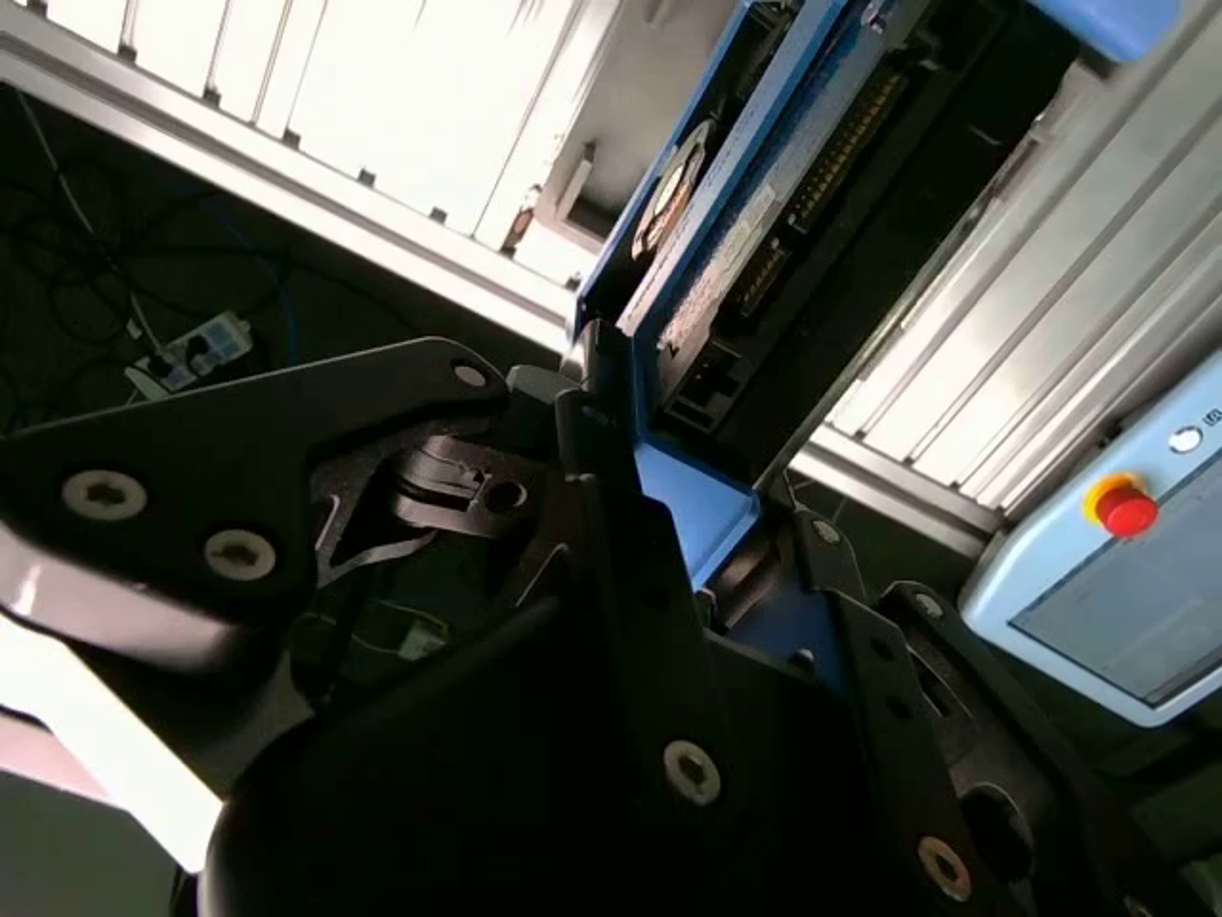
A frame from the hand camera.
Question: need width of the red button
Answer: 3.0 cm

